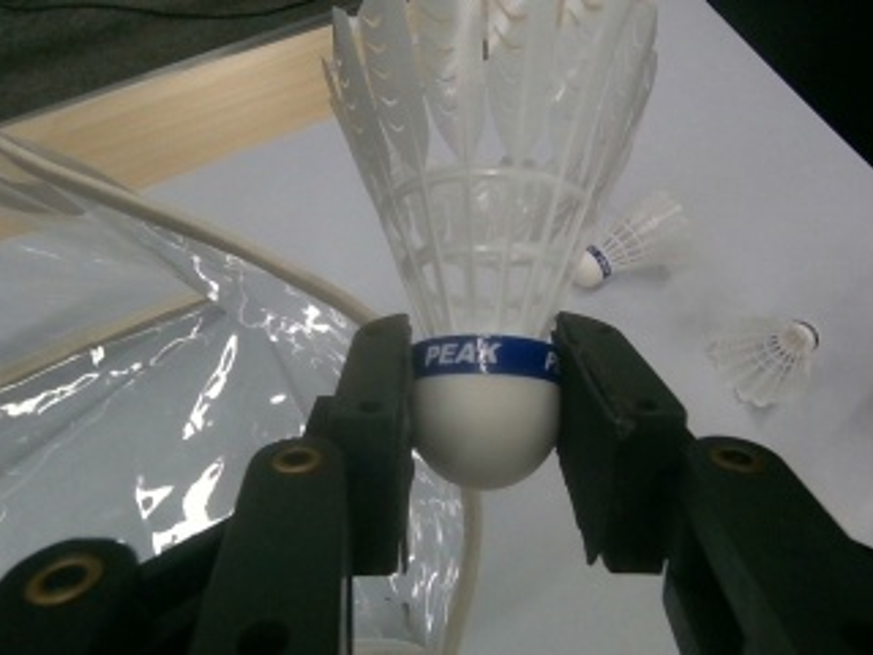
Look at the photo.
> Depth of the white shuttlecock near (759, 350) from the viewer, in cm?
Around 43.1 cm.
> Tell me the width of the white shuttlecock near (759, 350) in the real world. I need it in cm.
About 6.9 cm.
